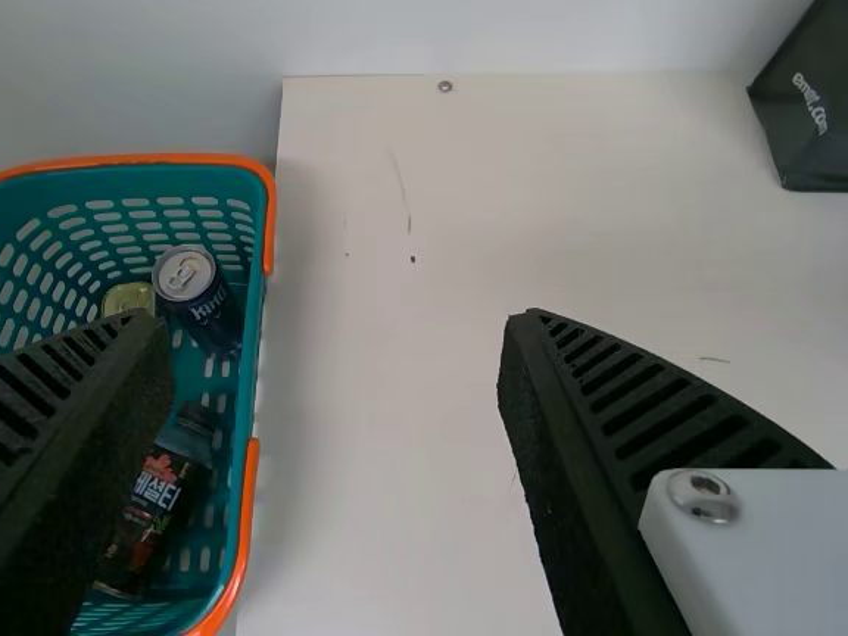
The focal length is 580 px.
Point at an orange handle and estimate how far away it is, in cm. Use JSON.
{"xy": [189, 158], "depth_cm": 50.6}
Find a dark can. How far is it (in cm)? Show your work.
Pixel: (192, 286)
Opposite edges: (177, 315), (228, 287)
Size in the image = √((228 - 177)² + (315 - 287)²) = 58 px
Physical size ≈ 5.0 cm
Depth = focal length · physical size / size in the image = 580 · 5.0 / 58 = 50.0 cm
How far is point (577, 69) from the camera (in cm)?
60.2
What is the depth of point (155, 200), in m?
0.547
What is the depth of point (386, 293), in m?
0.492
